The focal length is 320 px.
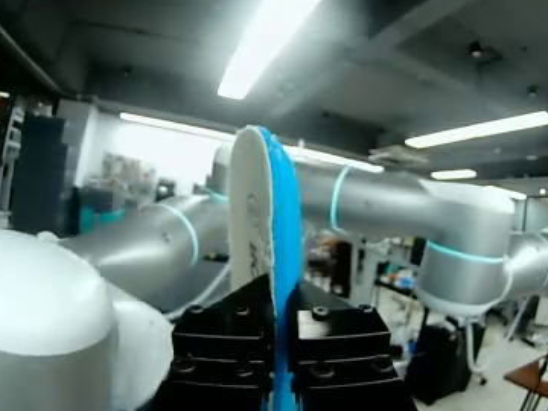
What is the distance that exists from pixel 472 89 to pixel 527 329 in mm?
2767

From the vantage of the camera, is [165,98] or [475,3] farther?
[165,98]

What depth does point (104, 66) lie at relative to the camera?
419.5cm

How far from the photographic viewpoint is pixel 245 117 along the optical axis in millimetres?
4881

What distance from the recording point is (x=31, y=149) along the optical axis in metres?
1.418

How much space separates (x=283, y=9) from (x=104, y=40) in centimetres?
299.7

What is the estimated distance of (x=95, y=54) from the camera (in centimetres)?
380.8

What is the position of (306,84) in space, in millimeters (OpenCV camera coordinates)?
(378, -1385, 3503)

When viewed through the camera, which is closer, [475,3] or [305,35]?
[475,3]

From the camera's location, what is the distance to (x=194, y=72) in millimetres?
4087

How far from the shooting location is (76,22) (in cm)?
300.6

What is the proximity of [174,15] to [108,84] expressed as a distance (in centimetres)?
228.0

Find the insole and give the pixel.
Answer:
[268, 248]

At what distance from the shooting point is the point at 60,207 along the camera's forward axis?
1.513 meters

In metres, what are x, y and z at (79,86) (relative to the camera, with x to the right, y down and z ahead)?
(-3.130, -1.802, 4.199)

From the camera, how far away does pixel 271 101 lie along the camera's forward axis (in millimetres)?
4533

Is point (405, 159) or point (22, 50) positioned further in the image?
point (405, 159)

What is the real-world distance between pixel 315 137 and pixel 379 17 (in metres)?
2.835
